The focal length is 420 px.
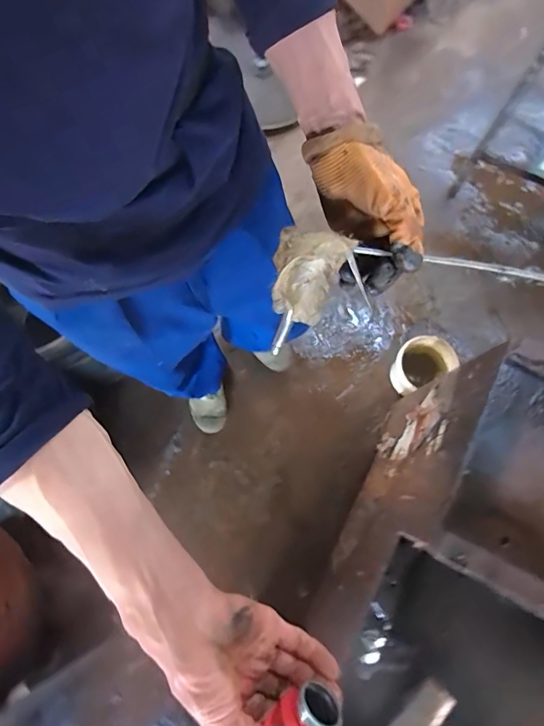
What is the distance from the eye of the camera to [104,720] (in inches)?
45.41

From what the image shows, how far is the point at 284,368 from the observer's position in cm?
132.4

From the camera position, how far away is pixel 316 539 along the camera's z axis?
1178 millimetres

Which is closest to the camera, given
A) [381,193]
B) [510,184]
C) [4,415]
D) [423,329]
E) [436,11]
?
[4,415]

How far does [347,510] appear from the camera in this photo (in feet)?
4.00

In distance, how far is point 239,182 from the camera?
47.2cm

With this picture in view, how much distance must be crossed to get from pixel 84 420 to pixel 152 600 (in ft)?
0.48

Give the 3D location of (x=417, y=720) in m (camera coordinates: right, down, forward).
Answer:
(0.193, 0.474, 0.557)

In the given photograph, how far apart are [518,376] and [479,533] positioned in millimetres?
216

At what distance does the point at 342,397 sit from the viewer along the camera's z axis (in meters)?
1.30

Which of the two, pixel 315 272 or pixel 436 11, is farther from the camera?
pixel 436 11

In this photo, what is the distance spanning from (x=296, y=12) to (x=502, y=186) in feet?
4.71

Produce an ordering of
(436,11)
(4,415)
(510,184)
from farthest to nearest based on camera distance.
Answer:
1. (436,11)
2. (510,184)
3. (4,415)

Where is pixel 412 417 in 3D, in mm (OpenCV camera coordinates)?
(300, 117, 898)

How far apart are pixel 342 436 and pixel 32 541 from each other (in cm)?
96.8

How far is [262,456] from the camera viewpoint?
1.27 m

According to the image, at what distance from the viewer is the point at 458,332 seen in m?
1.33

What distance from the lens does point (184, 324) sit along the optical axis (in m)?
0.63

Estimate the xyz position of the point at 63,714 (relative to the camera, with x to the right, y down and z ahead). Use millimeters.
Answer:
(-575, 967, 1156)

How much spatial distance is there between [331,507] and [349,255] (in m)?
0.99

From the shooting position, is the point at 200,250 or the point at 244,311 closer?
the point at 200,250

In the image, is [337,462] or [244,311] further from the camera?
[337,462]

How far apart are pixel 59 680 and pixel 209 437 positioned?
0.77 meters
